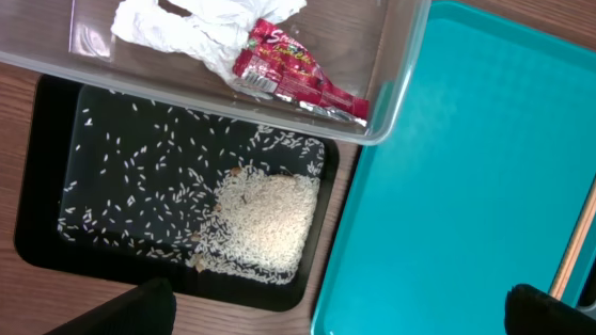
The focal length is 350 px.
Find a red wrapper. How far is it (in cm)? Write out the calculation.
Position in the image: (278, 68)
Endpoints: (248, 45), (349, 120)
Span in the image = √((349 − 248)² + (120 − 45)²) = 126 px
Actual span ≈ 11.5 cm
Depth = focal length × actual span / span in the image = 350 × 11.5 / 126 = 31.9 cm
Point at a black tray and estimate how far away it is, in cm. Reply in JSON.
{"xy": [47, 252], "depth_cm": 34.5}
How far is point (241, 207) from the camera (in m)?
0.363
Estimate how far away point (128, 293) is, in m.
0.081
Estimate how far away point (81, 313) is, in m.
0.366
